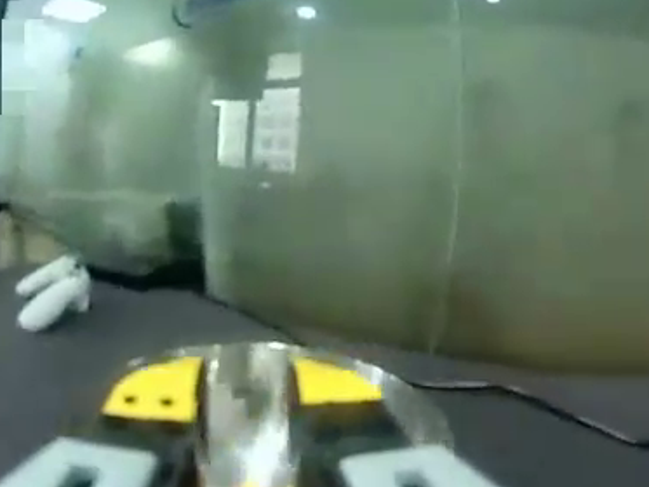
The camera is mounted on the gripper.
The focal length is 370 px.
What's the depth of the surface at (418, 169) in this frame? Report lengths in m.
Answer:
About 0.44 m.
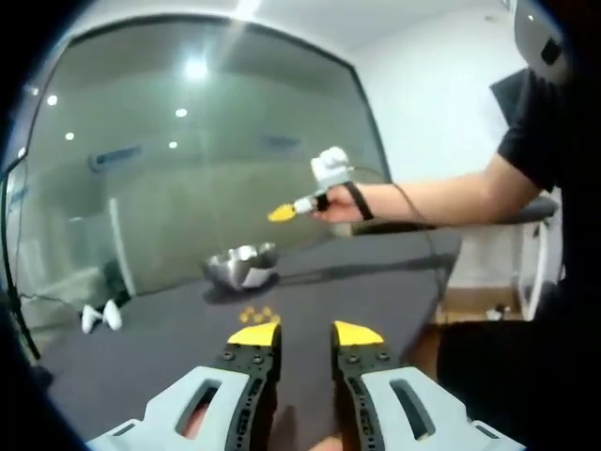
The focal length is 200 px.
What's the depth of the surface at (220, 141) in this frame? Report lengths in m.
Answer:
About 0.74 m.
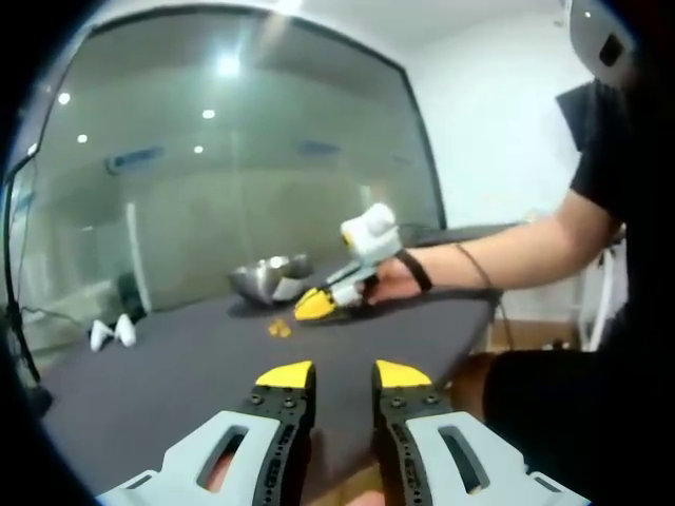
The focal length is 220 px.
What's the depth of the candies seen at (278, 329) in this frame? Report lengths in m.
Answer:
About 0.33 m.
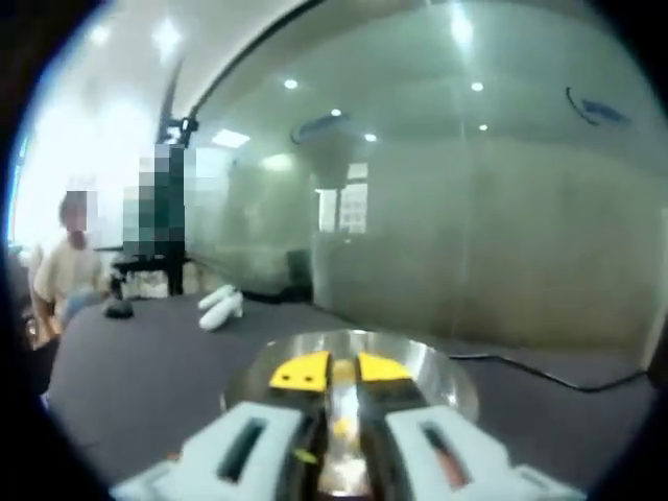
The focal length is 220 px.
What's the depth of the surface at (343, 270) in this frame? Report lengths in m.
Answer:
About 0.58 m.
